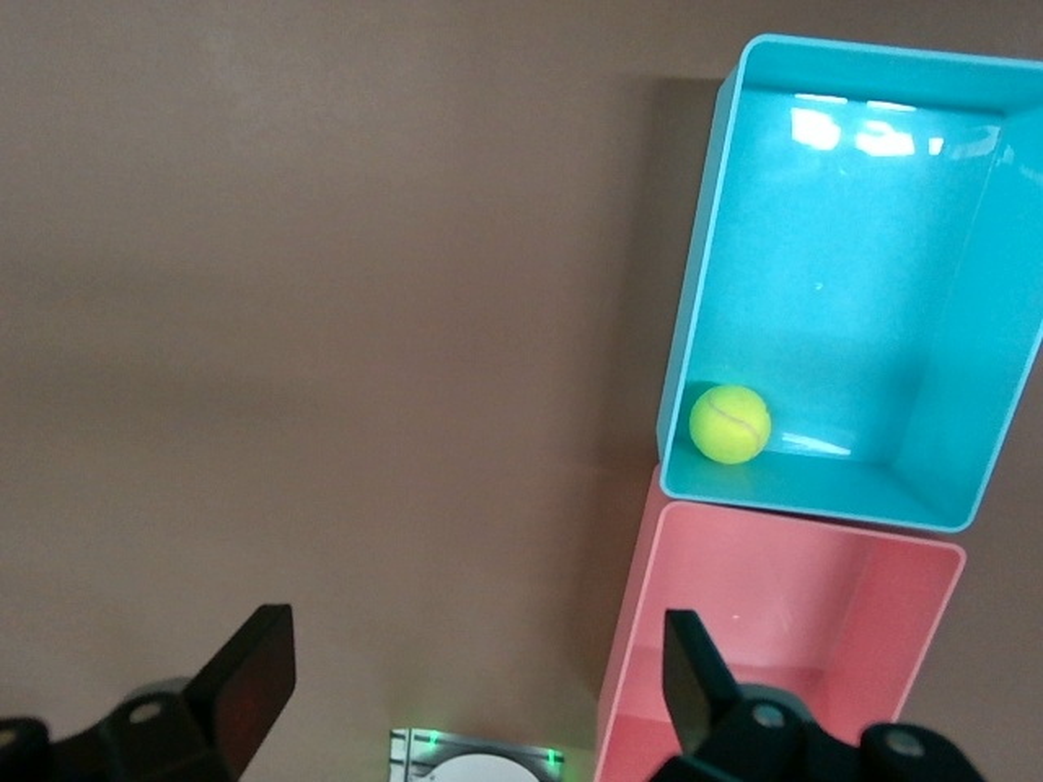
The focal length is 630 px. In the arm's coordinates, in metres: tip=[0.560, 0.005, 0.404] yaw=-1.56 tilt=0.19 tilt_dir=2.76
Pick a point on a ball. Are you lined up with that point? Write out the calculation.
Ball: pixel (729, 422)
Going straight down, the gripper lands at: (541, 330)
Error right in the image ≈ 0.153 m
Error up in the image ≈ -0.064 m
Image right, in the arm's axes = (cos(yaw), sin(yaw)) = (cos(-1.56), sin(-1.56)) = (0.011, -1.000)
Image up, in the arm's axes = (-sin(yaw), cos(yaw)) = (1.000, 0.011)
Move = error right · image right + error up · image up = 0.153 · (0.011, -1.000) + (-0.064) · (1.000, 0.011) = (-0.062, -0.154) m
New position = tip + move = (0.560, 0.005) + (-0.062, -0.154) = (0.498, -0.149) m
Distance to move = √((-0.062)² + (-0.154)²) = 0.166 m
Lined up (within 0.02 m)? 0.166 ≥ 0.02, so no
